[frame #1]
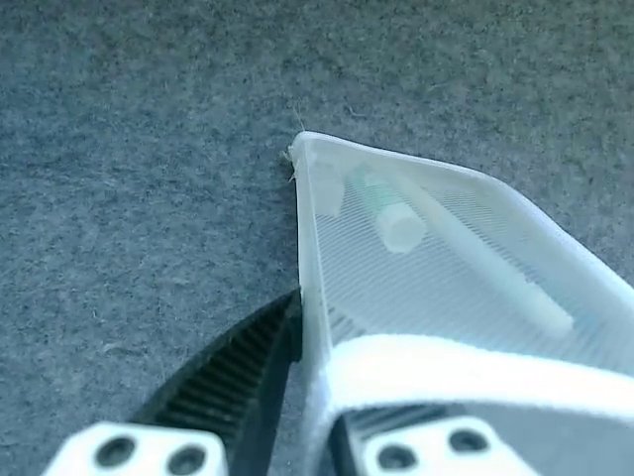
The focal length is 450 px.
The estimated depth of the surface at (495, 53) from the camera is 297 millimeters.
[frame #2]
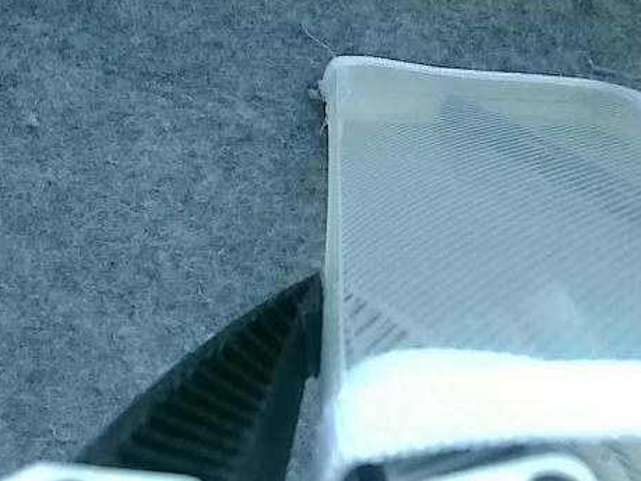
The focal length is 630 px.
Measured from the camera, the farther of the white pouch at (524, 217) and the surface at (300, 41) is the surface at (300, 41).
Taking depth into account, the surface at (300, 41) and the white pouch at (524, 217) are 122 millimeters apart.
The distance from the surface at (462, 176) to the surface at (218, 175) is 104 millimeters.
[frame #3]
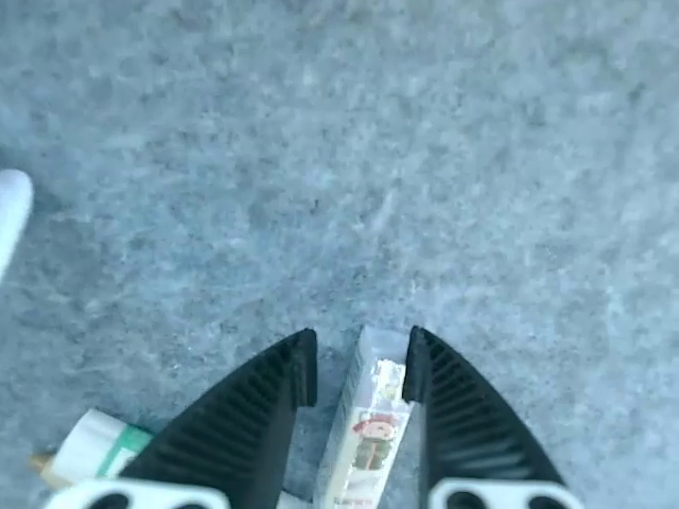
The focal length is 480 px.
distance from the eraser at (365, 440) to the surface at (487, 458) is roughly 54 millimeters
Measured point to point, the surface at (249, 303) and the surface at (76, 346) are 54 millimeters apart.
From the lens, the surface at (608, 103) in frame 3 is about 112 millimeters away.
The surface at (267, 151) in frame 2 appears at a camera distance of 271 millimeters.
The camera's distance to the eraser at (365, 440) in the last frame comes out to 132 millimeters.
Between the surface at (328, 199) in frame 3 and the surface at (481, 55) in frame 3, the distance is 49 millimeters.
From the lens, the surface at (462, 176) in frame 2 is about 239 millimeters away.
